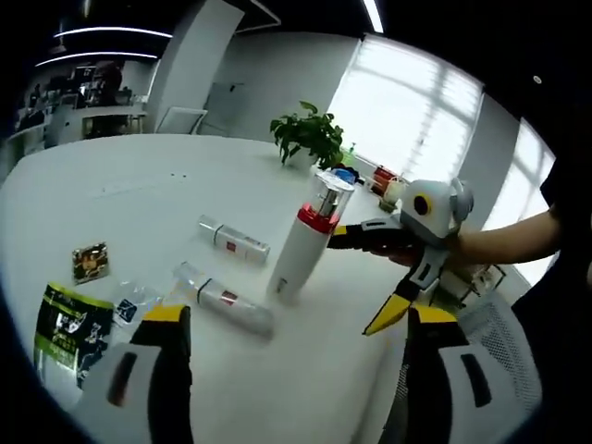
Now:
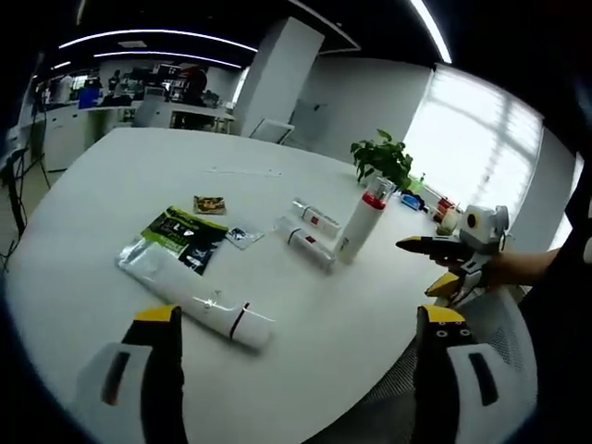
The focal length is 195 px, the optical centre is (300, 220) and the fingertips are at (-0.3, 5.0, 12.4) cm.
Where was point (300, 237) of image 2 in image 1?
[212, 295]
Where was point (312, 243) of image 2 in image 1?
[232, 303]
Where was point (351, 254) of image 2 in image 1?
[294, 294]
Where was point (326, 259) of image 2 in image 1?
[259, 324]
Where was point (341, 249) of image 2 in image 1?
[278, 291]
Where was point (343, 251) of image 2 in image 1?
[281, 293]
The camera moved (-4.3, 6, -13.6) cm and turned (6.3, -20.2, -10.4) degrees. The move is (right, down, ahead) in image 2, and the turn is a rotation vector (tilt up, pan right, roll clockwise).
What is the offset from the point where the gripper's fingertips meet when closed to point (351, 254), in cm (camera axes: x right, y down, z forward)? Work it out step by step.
Match in image 1: (294, 294)
Lens distortion: small
With the camera's turn undone = (294, 294) rotated by (-6.3, 20.2, 10.4) degrees = (349, 328)
Parallax in y = 328 − 254 = 74 px
Pixels from centre = 328 − 220 = 108 px
Depth = (focal length × move down − pixels from centre × move ahead) / parallax = (195 × 6 − 108 × (-13.6)) / 74 = (1170 − (-1468.8)) / 74 = 2638.8 / 74 = 35.7 cm
Right of the camera ≈ 9.8 cm
Down from the camera ≈ 6.4 cm
Offset = (right, down, depth) − fingertips = (9.8, 6.4, 35.7) − (-0.3, 5.0, 12.4) = (10.1, 1.4, 23.3) cm
If I closed now, would that point be between the fingertips? no
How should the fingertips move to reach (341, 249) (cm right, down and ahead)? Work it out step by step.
Match in image 1: (278, 291)
Lens distortion: small
With the camera's turn undone = (278, 291) rotated by (-6.3, 20.2, 10.4) degrees = (333, 318)
Parallax in y = 318 − 249 = 69 px
Pixels from centre = 318 − 220 = 98 px
Depth = (focal length × move down − pixels from centre × move ahead) / parallax = (195 × 6 − 98 × (-13.6)) / 69 = (1170 − (-1332.8)) / 69 = 2502.8 / 69 = 36.3 cm
Right of the camera ≈ 7.9 cm
Down from the camera ≈ 5.4 cm
Offset = (right, down, depth) − fingertips = (7.9, 5.4, 36.3) − (-0.3, 5.0, 12.4) = (8.2, 0.4, 23.9) cm
If I closed now, would that point be between the fingertips? no
